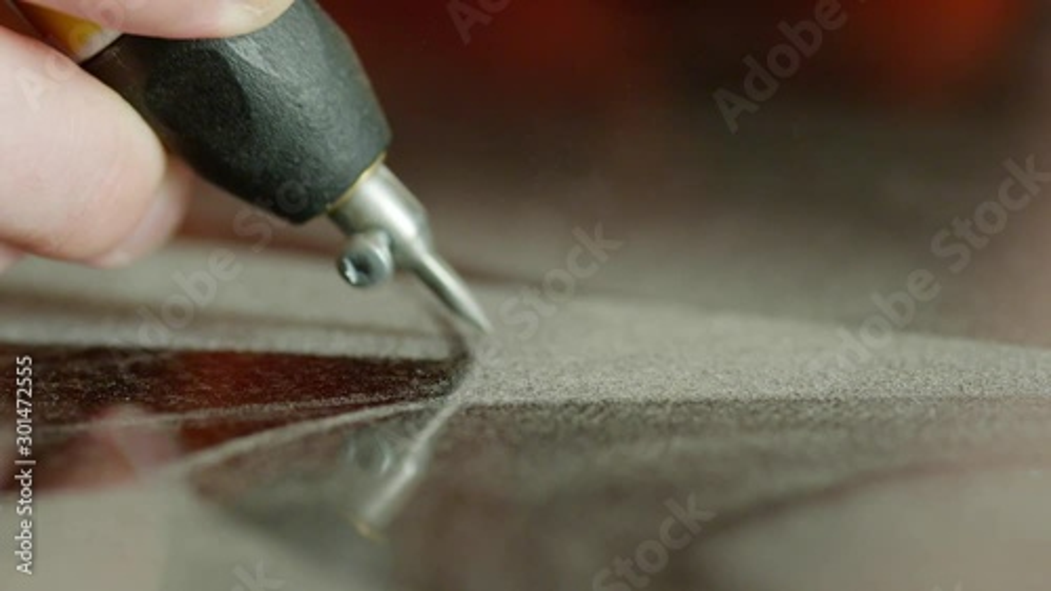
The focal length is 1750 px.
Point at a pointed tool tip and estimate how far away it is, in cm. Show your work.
Pixel: (452, 291)
Opposite edges: (421, 257), (490, 331)
Size in pixels = √((490 − 421)² + (331 − 257)²) = 101 px
Actual size ≈ 1.1 cm
Distance from the camera = focal length × actual size ÷ size in pixels = 1750 × 1.1 ÷ 101 = 19.1 cm
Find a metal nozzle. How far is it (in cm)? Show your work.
Pixel: (396, 242)
Opposite edges: (347, 194), (486, 331)
Size in pixels = √((486 − 347)² + (331 − 194)²) = 195 px
Actual size ≈ 2.0 cm
Distance from the camera = focal length × actual size ÷ size in pixels = 1750 × 2.0 ÷ 195 = 17.9 cm
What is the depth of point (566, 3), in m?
0.235
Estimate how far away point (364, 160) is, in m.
0.174
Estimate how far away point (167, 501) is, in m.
0.150
